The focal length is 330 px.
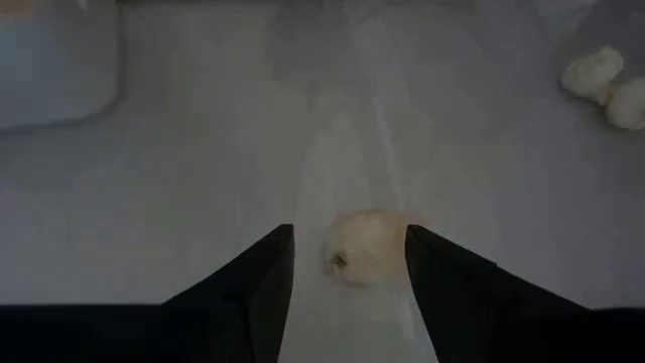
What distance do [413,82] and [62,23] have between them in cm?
22.5

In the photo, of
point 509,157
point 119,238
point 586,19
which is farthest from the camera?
point 586,19

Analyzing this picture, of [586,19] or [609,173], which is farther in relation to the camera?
[586,19]

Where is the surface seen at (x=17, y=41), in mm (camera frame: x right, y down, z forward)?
(-158, -73, 167)

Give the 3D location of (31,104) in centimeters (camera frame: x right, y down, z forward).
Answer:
(-18.5, -5.1, 20.4)

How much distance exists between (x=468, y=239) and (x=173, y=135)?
0.680 ft

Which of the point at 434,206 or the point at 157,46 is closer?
the point at 434,206

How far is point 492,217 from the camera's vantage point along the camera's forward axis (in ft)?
0.696

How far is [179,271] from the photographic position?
19.1 cm

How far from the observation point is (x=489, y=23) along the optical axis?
27.5 centimetres

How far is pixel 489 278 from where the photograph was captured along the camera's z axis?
0.069 metres

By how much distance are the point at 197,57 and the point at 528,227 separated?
0.869 feet

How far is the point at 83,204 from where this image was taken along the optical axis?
203 mm

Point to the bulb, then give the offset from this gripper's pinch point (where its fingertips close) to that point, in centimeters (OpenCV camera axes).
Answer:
(365, 247), offset (1.5, 1.9, 9.1)

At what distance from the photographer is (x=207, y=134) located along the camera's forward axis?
0.225m

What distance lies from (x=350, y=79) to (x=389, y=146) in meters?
0.063

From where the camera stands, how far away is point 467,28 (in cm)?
27.2

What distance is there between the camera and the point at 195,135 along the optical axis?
0.225m
